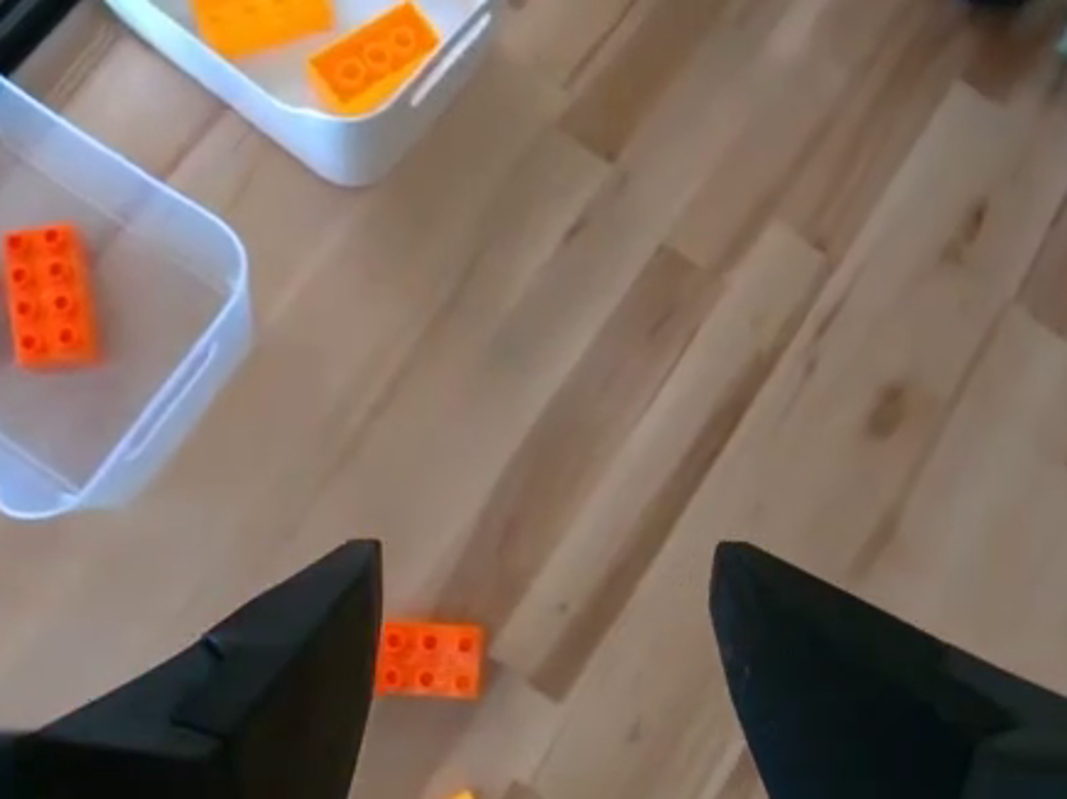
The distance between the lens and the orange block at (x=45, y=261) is 35.8 cm.
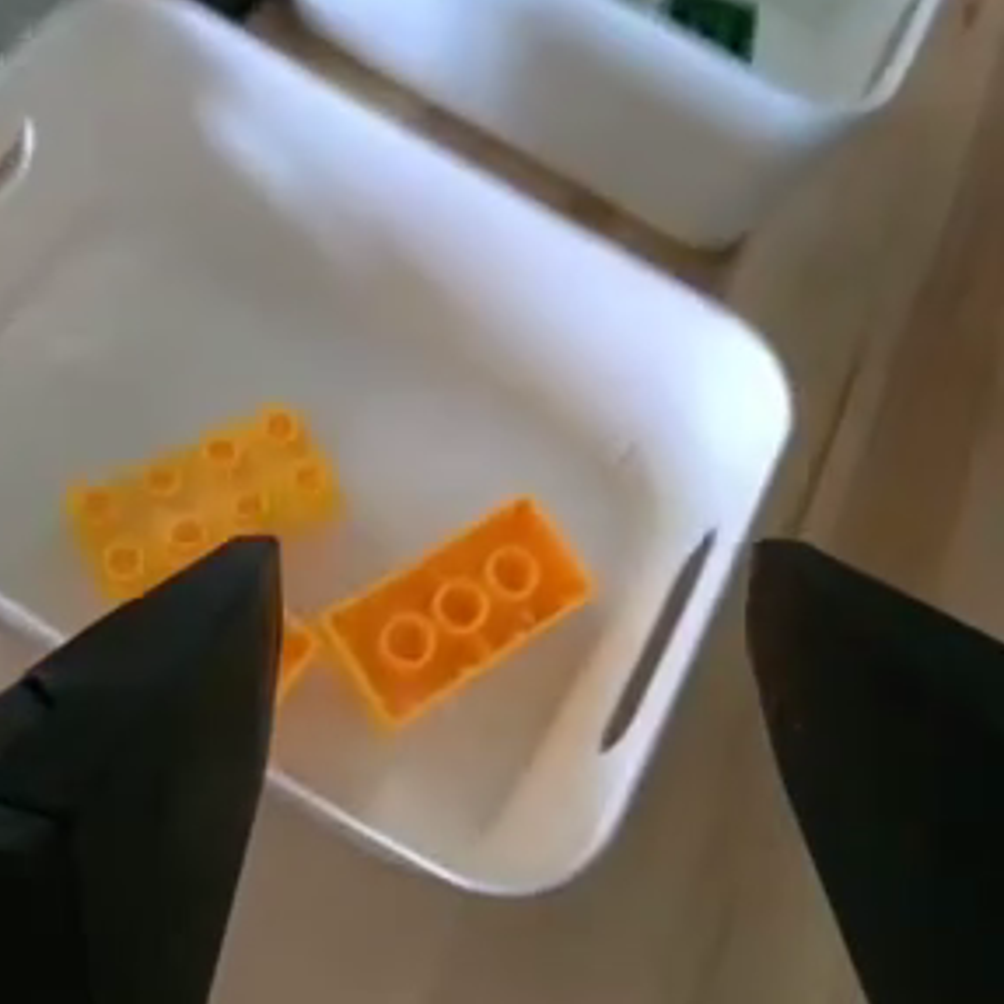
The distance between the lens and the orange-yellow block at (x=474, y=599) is 27.7 cm.
